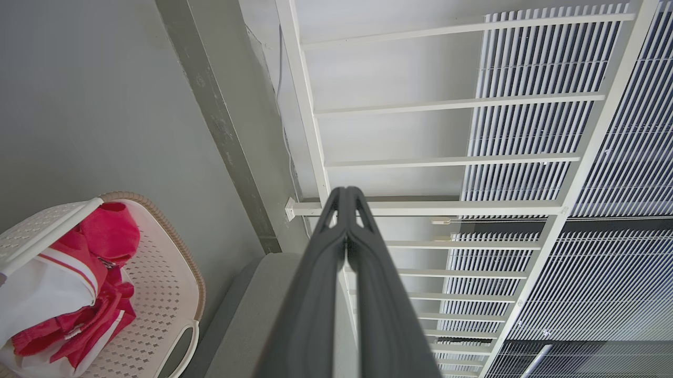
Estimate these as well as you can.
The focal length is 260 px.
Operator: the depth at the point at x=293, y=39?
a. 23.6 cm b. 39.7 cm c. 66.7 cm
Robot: c
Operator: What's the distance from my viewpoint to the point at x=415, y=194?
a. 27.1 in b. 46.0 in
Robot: b
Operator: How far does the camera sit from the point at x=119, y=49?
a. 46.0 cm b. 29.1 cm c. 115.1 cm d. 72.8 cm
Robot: a
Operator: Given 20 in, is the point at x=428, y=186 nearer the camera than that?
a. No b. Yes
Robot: a
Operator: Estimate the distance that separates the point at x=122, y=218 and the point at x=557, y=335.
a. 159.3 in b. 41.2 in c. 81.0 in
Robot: c
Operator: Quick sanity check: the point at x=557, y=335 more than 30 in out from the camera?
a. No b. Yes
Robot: b
